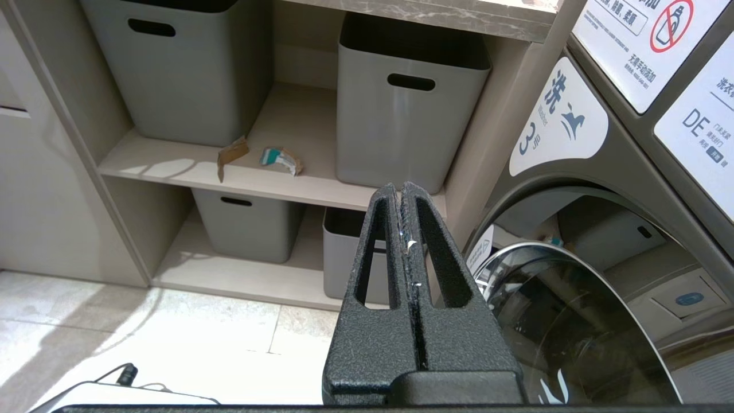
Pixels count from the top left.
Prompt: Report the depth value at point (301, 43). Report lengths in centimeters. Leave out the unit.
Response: 93.9

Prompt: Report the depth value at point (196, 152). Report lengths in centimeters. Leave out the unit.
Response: 78.4

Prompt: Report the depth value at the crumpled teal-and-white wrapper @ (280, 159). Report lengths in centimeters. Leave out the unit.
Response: 78.9

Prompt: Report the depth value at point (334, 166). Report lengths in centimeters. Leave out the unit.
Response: 81.2

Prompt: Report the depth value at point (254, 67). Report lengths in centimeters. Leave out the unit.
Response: 80.9

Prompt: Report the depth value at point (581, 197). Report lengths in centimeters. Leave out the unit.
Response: 31.7

